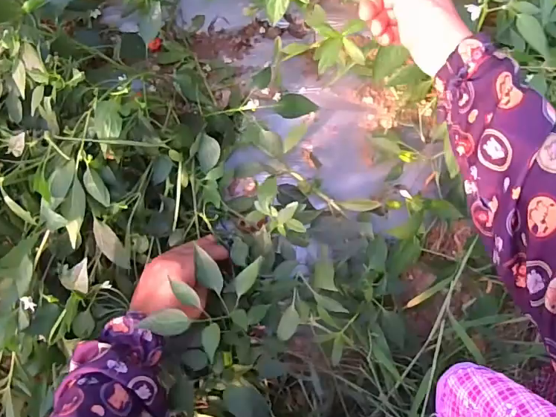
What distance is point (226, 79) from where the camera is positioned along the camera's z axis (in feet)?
2.397

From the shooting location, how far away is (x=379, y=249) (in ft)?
1.897

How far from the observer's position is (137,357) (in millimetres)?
429

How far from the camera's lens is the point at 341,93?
714 millimetres

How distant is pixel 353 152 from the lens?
68.8 cm

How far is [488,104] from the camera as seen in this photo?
342 millimetres

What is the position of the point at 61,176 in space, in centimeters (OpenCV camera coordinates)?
(-22.7, -3.0, 43.8)

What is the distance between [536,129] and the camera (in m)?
0.316

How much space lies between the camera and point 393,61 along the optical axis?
19.45 inches

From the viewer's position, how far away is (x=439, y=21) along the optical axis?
0.358 meters
